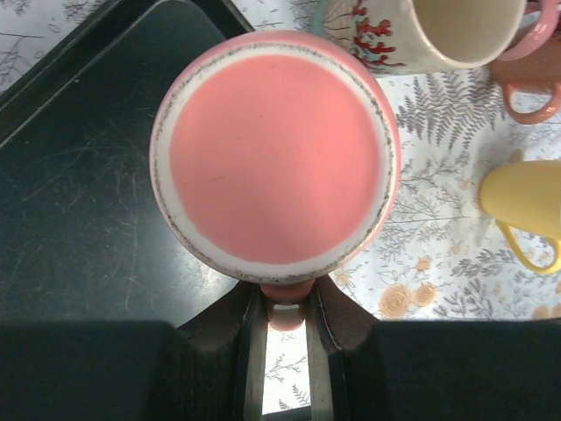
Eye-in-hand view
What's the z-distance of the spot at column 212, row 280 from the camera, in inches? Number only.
13.1
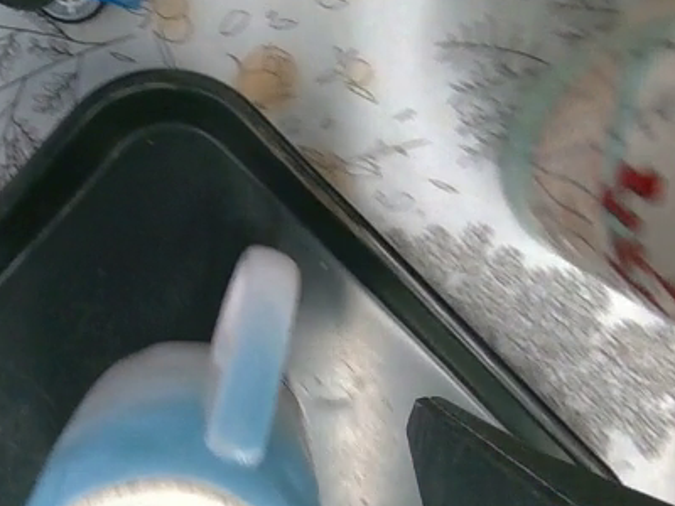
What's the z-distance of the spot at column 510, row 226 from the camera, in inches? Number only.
10.1
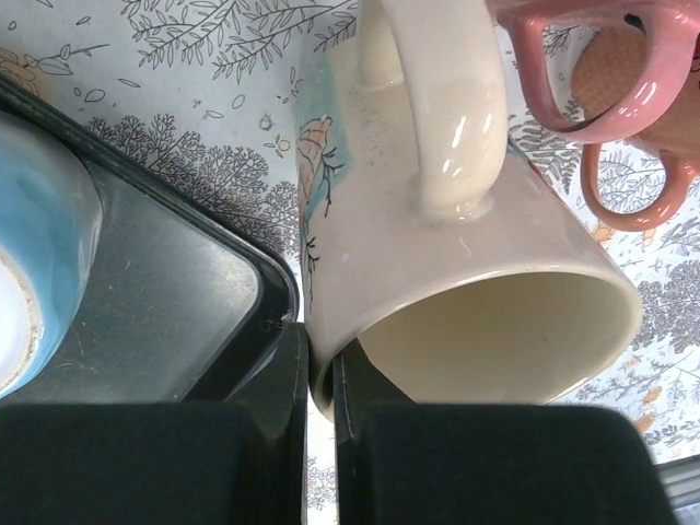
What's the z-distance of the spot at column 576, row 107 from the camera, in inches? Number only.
11.0
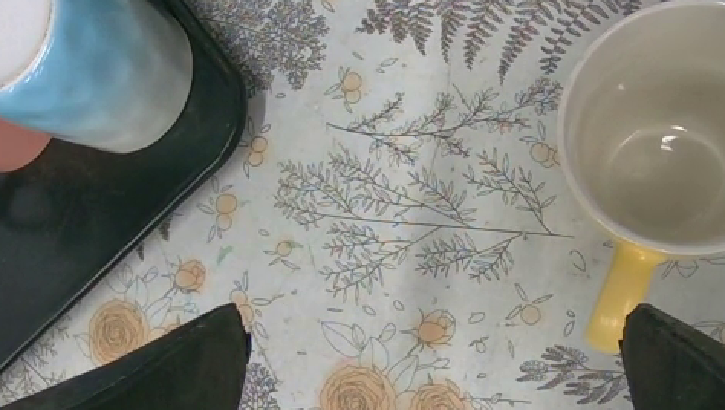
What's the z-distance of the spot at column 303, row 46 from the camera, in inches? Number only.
14.3
